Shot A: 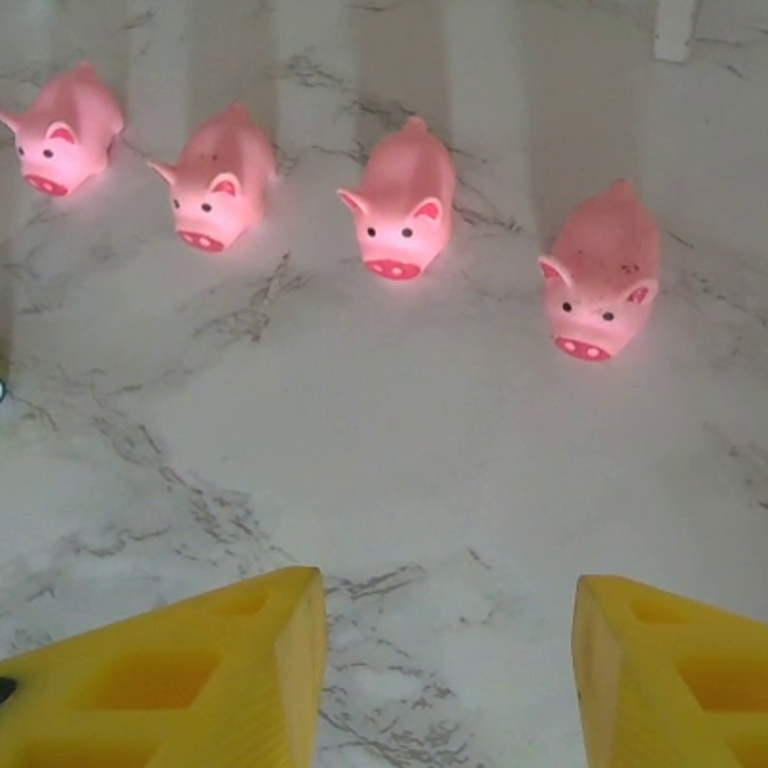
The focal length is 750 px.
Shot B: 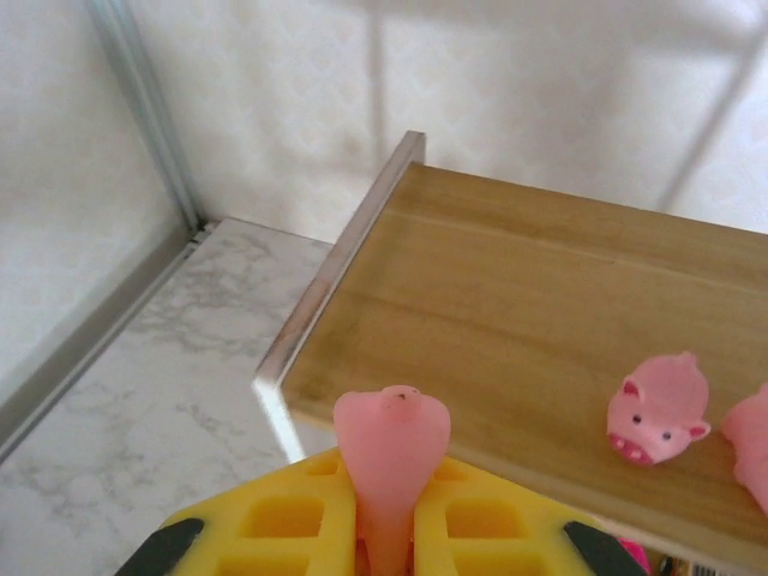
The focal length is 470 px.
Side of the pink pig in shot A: right.
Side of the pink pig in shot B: right.
